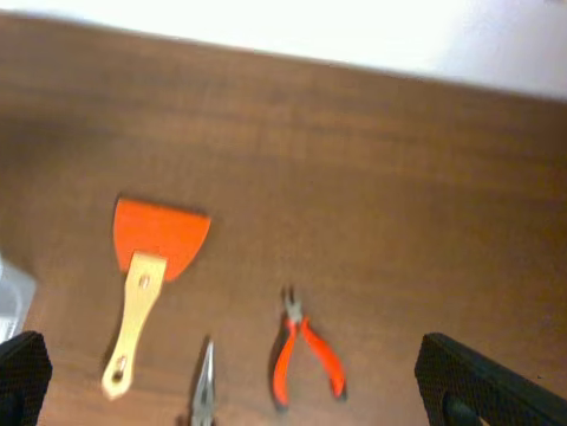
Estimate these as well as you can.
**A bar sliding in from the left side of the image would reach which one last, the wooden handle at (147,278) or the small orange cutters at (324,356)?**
the small orange cutters

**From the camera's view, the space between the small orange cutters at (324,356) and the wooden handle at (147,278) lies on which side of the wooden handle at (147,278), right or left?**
right

